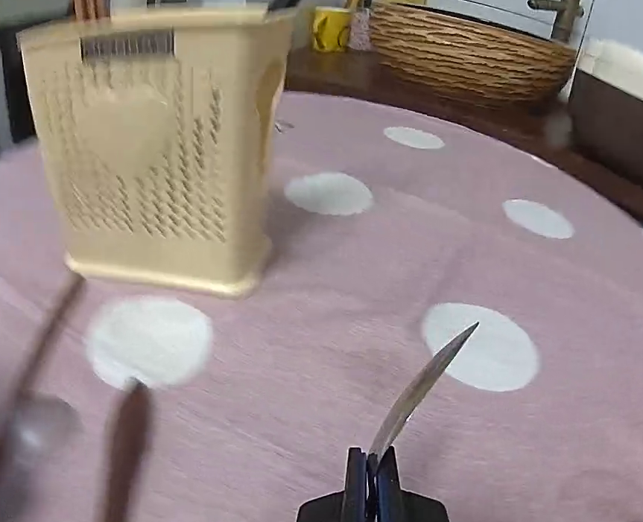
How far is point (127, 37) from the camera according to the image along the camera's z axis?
0.592ft

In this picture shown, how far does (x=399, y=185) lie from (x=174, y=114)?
9.53 inches

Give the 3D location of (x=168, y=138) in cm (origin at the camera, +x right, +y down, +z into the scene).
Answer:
(-7.4, -6.2, 21.0)

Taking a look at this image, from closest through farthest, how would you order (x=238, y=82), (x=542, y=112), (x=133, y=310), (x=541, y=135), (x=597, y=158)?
(x=238, y=82)
(x=133, y=310)
(x=597, y=158)
(x=541, y=135)
(x=542, y=112)

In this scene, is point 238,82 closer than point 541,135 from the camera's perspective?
Yes

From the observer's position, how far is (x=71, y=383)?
0.656 ft

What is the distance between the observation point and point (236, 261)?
0.833ft

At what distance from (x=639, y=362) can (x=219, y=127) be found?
0.285 metres

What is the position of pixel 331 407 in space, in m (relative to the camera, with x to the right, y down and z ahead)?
(0.004, 0.067, 0.202)

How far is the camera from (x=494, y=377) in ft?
0.736

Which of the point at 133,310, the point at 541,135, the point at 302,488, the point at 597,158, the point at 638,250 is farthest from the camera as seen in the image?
the point at 541,135

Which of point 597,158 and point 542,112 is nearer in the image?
point 597,158

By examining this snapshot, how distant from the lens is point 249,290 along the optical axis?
0.265m

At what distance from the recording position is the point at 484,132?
0.628 meters

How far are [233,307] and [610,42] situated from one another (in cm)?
59.3

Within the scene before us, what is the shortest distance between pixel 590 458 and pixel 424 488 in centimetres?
9.1

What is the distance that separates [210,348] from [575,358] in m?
0.210

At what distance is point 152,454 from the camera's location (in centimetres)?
17.4

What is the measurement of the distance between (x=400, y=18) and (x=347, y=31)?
1.139 feet

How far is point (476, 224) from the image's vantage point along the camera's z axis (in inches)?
14.11

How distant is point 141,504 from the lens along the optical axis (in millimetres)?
154

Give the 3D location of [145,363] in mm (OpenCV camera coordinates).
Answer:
(-89, 48, 215)

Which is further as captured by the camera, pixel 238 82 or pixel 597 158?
pixel 597 158
